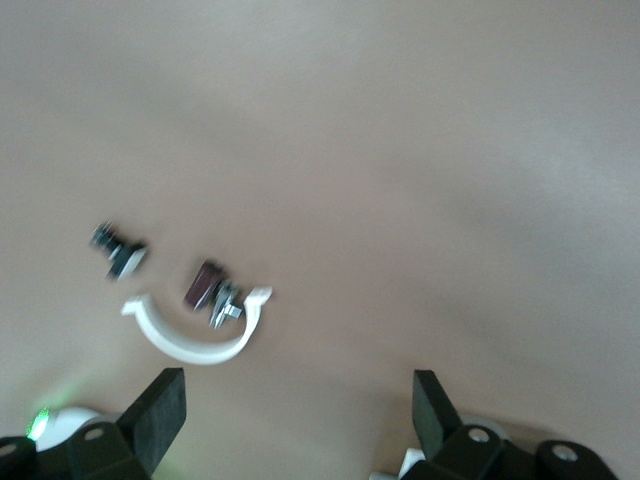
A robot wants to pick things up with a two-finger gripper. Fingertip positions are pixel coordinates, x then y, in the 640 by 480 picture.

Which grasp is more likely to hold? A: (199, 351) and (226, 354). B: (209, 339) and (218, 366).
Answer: B

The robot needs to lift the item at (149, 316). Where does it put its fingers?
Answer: [[209, 340], [216, 364]]

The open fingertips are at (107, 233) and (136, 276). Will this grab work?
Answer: No

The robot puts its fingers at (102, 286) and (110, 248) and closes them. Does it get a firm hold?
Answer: No

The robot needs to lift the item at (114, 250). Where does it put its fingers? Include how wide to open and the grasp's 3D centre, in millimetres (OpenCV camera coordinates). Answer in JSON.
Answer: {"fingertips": [[95, 250], [110, 215]], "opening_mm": 58, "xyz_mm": [-277, -14, 484]}

